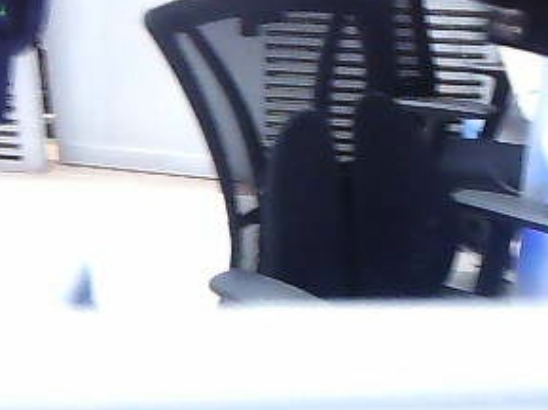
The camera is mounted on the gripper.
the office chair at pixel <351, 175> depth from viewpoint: 1.363 metres.
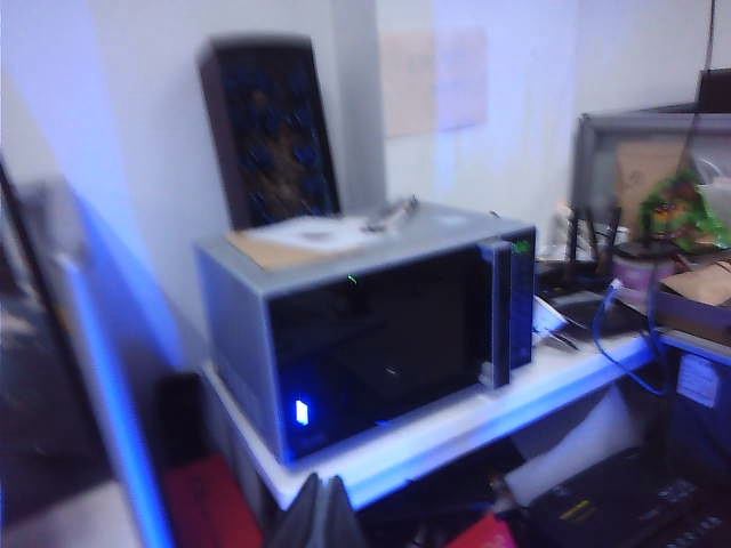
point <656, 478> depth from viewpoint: 0.959 metres.
